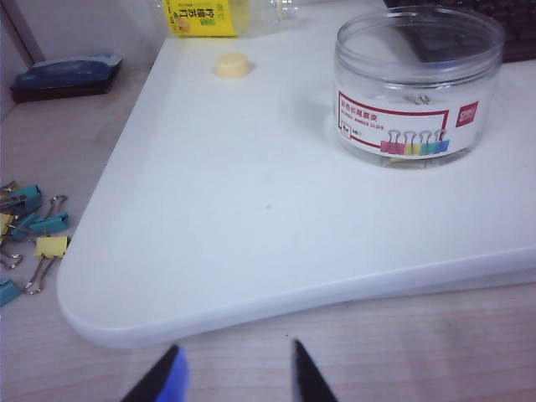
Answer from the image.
(1) If the end effector travels 290 mm straight along where it's pointed, does it stop short of the white raised board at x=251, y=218?
Solution: no
(2) Is the yellow cap located on the left relative to the gripper in this image?
Solution: yes
(3) How far does the TCP still need to travel forward to reach the level of the yellow cap? Tell me briefly.
Solution: That'd be 324 mm.
